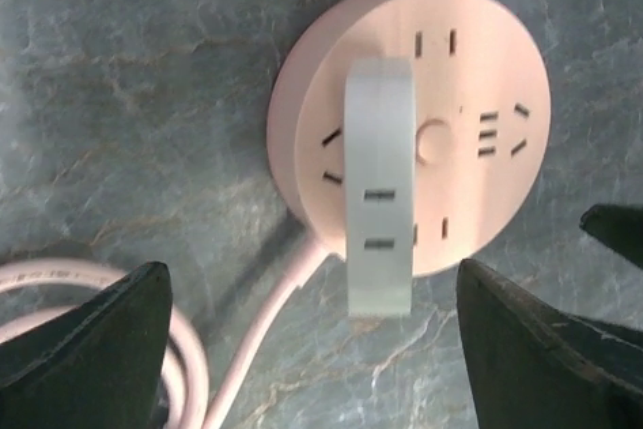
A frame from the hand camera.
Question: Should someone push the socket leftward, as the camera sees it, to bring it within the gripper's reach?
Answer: yes

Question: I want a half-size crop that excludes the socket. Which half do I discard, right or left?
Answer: right

